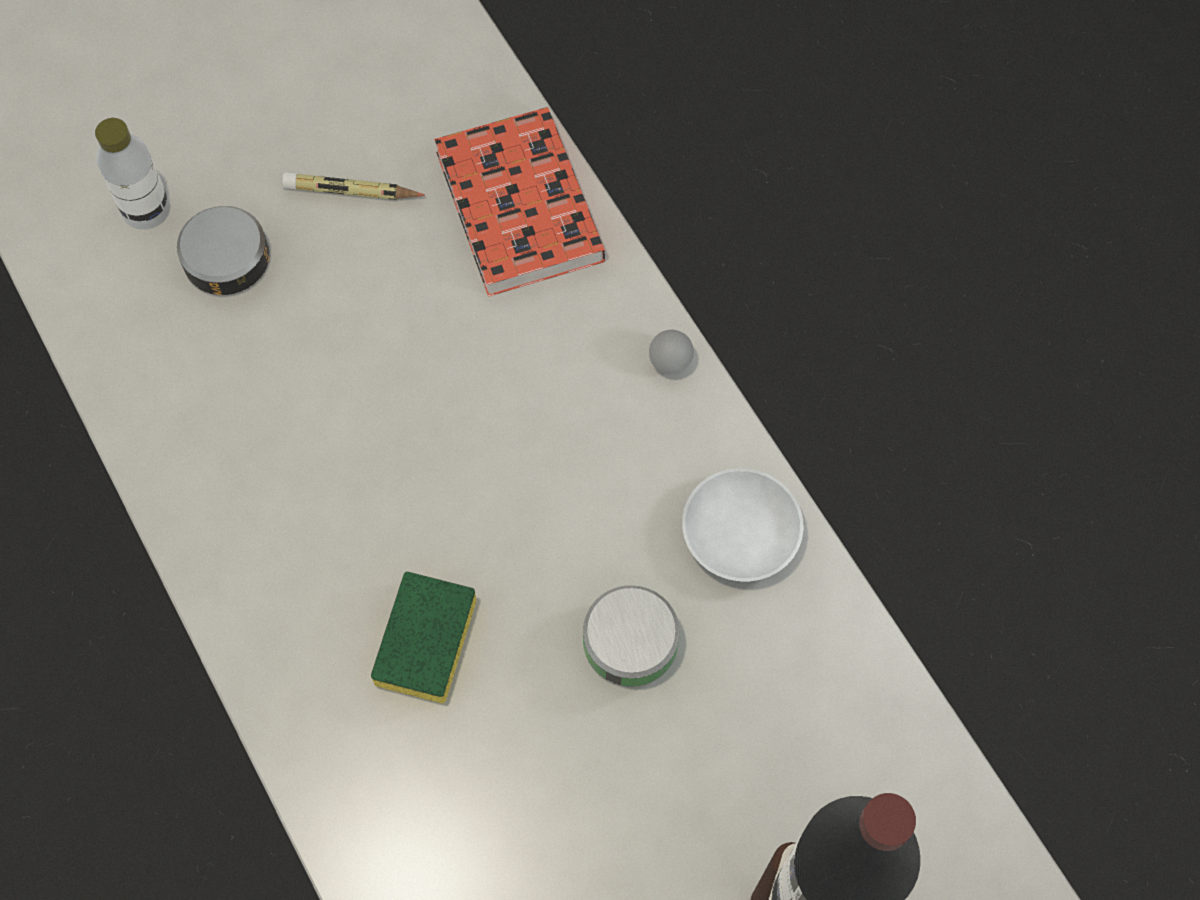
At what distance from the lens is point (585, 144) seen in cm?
251.9

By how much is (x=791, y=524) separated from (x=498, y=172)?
46.1 centimetres

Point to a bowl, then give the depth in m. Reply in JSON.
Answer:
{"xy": [742, 524], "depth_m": 1.573}

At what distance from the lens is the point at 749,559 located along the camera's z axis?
61.38 inches

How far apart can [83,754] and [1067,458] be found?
1.347 m

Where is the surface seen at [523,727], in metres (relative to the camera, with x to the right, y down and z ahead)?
(-0.067, 0.243, 1.500)

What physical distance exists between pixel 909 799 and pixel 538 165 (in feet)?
2.319

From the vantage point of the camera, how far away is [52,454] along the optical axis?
2.315 metres

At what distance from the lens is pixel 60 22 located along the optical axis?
1797 millimetres

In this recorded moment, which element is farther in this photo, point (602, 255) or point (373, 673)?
point (602, 255)

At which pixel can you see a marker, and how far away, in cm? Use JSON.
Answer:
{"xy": [346, 186], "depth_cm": 170.2}

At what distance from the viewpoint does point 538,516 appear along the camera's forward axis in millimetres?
1579

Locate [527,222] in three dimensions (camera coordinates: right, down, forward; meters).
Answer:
(-0.071, -0.223, 1.676)

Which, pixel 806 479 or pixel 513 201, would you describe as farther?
pixel 806 479

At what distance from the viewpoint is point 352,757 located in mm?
1488

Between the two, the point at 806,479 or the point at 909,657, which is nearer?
the point at 909,657

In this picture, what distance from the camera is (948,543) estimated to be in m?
2.273

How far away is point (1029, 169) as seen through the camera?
2.507 m

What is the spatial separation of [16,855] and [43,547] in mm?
403
